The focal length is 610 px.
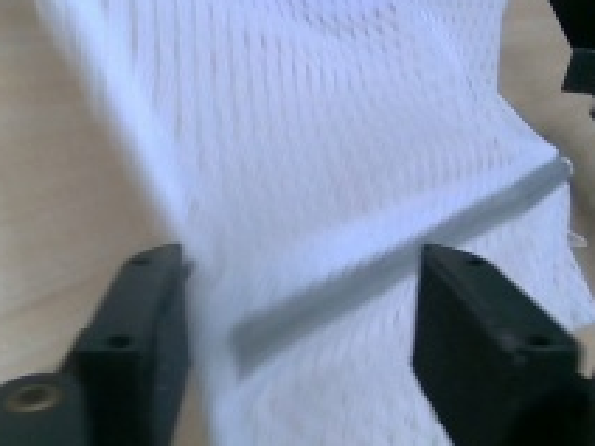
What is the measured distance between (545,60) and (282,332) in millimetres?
385

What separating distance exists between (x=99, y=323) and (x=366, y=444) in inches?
5.23

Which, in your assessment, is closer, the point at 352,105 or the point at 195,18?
the point at 195,18

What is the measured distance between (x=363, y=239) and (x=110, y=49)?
0.10m

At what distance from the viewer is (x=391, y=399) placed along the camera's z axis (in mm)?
199

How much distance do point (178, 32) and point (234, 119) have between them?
30 millimetres

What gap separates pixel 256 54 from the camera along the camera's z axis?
19.8cm

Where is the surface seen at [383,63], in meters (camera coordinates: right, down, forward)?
(0.033, -0.064, 0.251)

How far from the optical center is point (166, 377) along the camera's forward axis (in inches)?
3.23

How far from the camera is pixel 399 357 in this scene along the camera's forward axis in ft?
0.67

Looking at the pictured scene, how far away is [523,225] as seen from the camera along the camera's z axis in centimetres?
30.5

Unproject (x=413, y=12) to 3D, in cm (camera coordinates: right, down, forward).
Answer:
(5.1, -9.3, 27.9)

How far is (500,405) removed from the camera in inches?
2.99

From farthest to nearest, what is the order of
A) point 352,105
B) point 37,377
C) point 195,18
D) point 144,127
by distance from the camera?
point 352,105, point 195,18, point 144,127, point 37,377

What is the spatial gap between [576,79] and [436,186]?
0.13m

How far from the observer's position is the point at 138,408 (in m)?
0.07

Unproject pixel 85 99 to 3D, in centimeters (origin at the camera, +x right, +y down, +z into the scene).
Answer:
(-5.5, -3.2, 15.6)

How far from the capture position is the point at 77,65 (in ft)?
0.50

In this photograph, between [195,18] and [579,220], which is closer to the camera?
[195,18]

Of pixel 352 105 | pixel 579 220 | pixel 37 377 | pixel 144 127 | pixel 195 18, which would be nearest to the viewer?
pixel 37 377

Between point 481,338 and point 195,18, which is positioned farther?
point 195,18

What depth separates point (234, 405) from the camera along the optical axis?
15.8 cm

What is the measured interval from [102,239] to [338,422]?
8.9 centimetres
